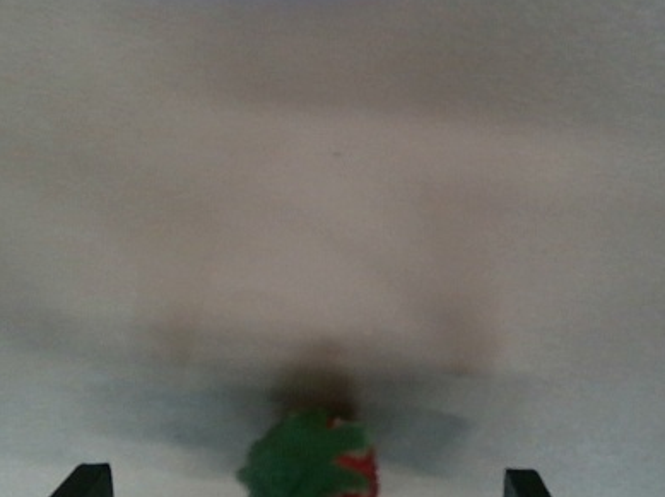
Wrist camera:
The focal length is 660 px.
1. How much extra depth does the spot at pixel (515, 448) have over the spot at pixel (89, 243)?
Estimated 0.026 meters.
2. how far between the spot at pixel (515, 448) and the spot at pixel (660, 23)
The distance is about 0.105 meters.
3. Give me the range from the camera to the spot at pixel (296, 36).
Depth: 0.115 meters.
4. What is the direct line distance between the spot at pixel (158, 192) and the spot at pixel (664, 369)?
The distance is about 0.119 meters.
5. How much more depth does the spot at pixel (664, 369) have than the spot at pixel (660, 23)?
0.040 meters, approximately.
